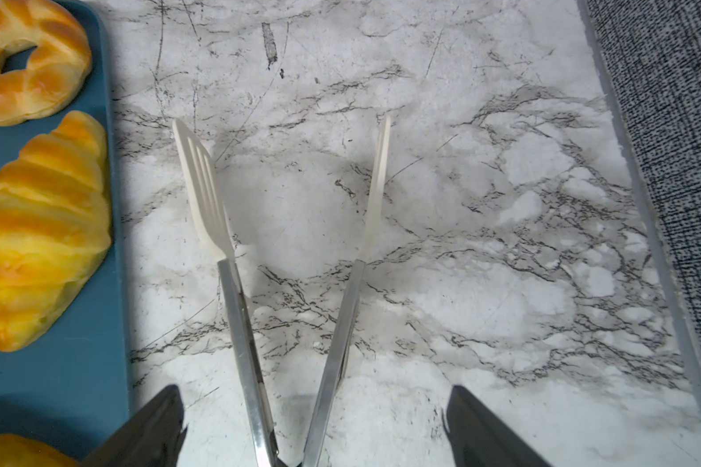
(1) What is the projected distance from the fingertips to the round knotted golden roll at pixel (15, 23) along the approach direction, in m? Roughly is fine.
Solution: 0.21 m
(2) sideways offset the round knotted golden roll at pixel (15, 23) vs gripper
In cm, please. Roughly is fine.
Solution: left by 23 cm
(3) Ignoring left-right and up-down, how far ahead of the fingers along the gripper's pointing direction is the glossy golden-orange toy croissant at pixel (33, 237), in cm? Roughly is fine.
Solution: 9 cm
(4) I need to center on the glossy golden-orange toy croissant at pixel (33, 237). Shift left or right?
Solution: left
